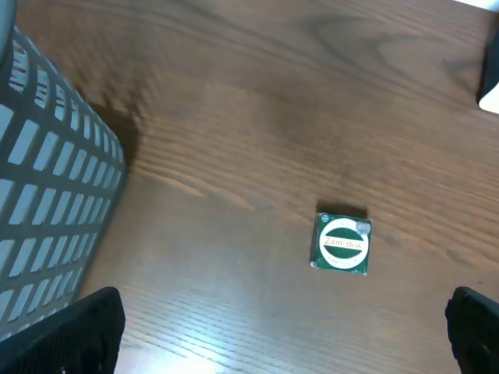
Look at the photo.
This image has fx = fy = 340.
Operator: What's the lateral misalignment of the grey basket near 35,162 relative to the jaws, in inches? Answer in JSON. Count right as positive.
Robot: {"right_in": -5.9}
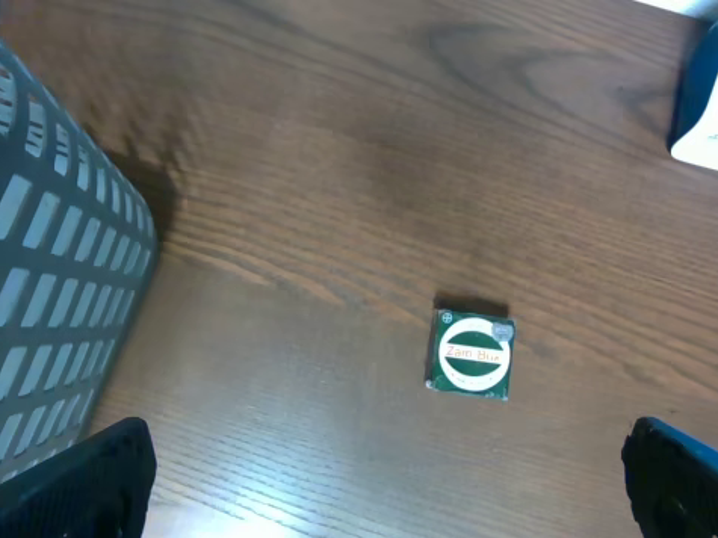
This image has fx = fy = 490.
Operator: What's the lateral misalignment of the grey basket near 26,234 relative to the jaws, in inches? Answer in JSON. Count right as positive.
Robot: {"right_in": -5.9}
